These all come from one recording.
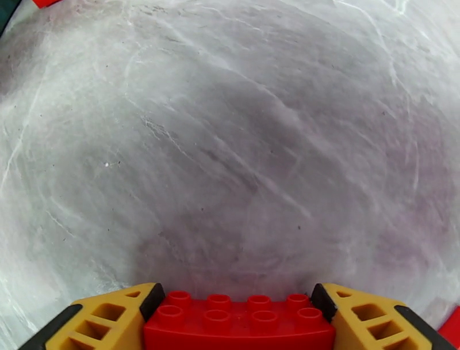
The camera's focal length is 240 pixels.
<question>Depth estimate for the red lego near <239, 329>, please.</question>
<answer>around 6.3 centimetres</answer>
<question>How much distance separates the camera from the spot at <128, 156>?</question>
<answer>around 9.9 centimetres</answer>
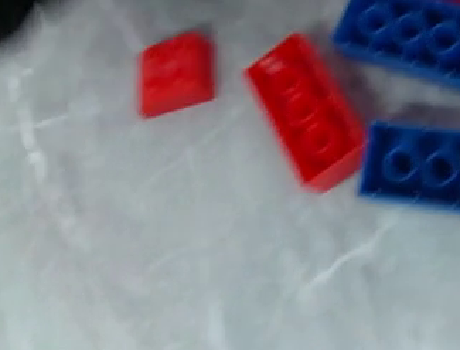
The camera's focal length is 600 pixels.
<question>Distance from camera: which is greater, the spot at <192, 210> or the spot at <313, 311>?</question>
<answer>the spot at <192, 210></answer>
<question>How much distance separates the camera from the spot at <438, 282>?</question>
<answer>around 23.2 centimetres</answer>
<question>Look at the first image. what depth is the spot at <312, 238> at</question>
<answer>around 9.8 centimetres</answer>
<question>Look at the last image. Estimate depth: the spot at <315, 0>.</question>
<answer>around 28.7 centimetres</answer>
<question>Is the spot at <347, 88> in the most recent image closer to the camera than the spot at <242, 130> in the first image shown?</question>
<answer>no</answer>
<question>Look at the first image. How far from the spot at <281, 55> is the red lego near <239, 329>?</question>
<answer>around 11.6 centimetres</answer>
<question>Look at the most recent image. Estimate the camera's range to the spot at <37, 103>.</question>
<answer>around 38.8 centimetres</answer>
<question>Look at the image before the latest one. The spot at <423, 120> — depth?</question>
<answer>around 10.6 centimetres</answer>
